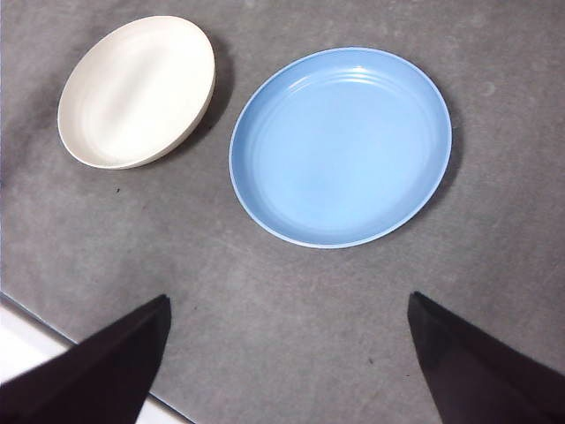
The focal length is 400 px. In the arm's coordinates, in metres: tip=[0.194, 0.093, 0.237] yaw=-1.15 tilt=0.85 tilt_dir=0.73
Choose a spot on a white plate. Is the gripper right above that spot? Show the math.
White plate: pixel (138, 87)
Going straight down, the gripper lands at: (377, 358)
Offset right in the picture ≈ -0.251 m
Offset up in the picture ≈ 0.303 m
Picture right, in the arm's axes = (cos(yaw), sin(yaw)) = (cos(-1.15), sin(-1.15)) = (0.408, -0.913)
Picture up, in the arm's axes = (-sin(yaw), cos(yaw)) = (0.913, 0.408)
Move = offset right * picture right + offset up * picture up = -0.251 * (0.408, -0.913) + 0.303 * (0.913, 0.408) = (0.174, 0.353) m
Target = tip + move = (0.194, 0.093) + (0.174, 0.353) = (0.368, 0.446) m
Length of the move = sqrt(0.174^2 + 0.353^2) = 0.394 m
Lined up (within 0.02 m)? 0.394 >= 0.02, so no
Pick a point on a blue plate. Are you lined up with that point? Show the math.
Blue plate: pixel (340, 145)
Going straight down, the gripper lands at: (377, 358)
Offset right in the picture ≈ -0.017 m
Offset up in the picture ≈ 0.190 m
Picture right, in the arm's axes = (cos(yaw), sin(yaw)) = (cos(-1.15), sin(-1.15)) = (0.408, -0.913)
Picture up, in the arm's axes = (-sin(yaw), cos(yaw)) = (0.913, 0.408)
Move = offset right * picture right + offset up * picture up = -0.017 * (0.408, -0.913) + 0.190 * (0.913, 0.408) = (0.167, 0.093) m
Target = tip + move = (0.194, 0.093) + (0.167, 0.093) = (0.361, 0.186) m
Length of the move = sqrt(0.167^2 + 0.093^2) = 0.191 m
Lined up (within 0.02 m)? 0.191 >= 0.02, so no
